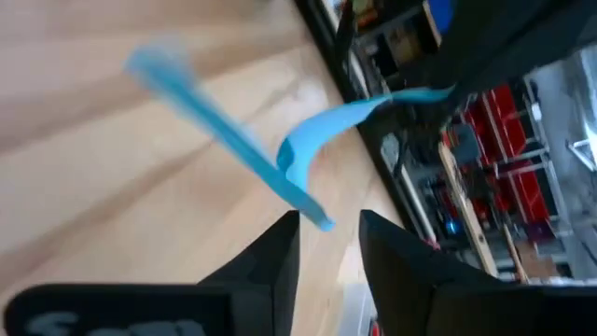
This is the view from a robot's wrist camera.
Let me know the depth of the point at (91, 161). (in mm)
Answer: around 158 millimeters
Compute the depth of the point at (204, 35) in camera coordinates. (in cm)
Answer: around 26.4 centimeters
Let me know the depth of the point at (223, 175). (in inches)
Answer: around 9.2 inches
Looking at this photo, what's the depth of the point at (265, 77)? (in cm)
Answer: around 32.6 centimeters
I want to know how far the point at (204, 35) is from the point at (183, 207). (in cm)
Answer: around 15.8 centimeters
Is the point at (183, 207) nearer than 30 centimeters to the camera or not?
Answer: yes
